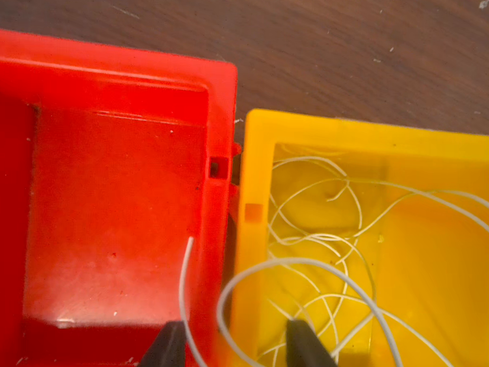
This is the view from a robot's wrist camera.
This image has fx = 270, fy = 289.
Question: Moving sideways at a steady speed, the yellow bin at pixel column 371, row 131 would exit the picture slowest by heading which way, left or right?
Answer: left

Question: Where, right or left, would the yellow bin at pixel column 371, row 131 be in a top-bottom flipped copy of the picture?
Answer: right

